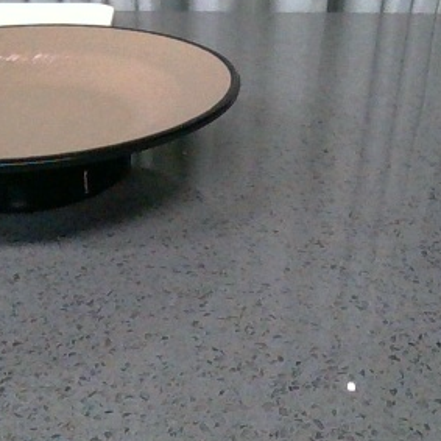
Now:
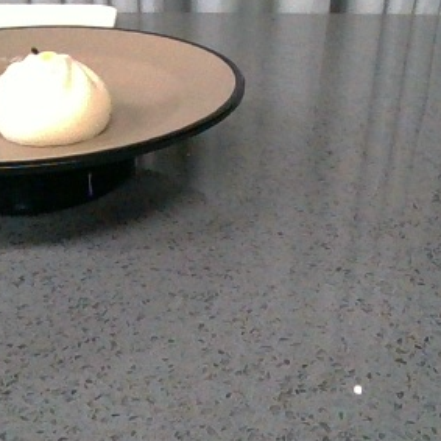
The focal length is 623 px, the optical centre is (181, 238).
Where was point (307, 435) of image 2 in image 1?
[300, 432]
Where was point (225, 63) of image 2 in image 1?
[221, 61]
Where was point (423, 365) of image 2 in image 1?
[416, 362]
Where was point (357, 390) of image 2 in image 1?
[351, 387]
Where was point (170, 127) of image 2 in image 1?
[165, 125]
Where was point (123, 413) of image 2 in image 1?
[117, 410]
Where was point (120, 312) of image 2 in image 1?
[115, 309]
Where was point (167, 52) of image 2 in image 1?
[163, 50]
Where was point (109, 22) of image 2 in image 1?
[106, 21]
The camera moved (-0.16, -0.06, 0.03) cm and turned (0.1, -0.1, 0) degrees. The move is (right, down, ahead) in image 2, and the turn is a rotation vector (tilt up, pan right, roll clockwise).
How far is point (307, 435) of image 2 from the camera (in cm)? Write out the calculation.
In image 1: (300, 432)
Lens distortion: small
With the camera's turn undone = (300, 432) rotated by (-0.1, 0.1, 0) degrees = (301, 433)
Parallax in x = 301 - 307 = -6 px, too small to triangulate
Estimated depth ≈ 17.3 cm
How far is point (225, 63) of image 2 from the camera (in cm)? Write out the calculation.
In image 1: (221, 61)
Lens distortion: small
With the camera's turn undone = (221, 61) rotated by (-0.1, 0.1, 0) degrees = (222, 62)
Parallax in x = 222 - 225 = -3 px, too small to triangulate
Estimated depth ≈ 33.7 cm
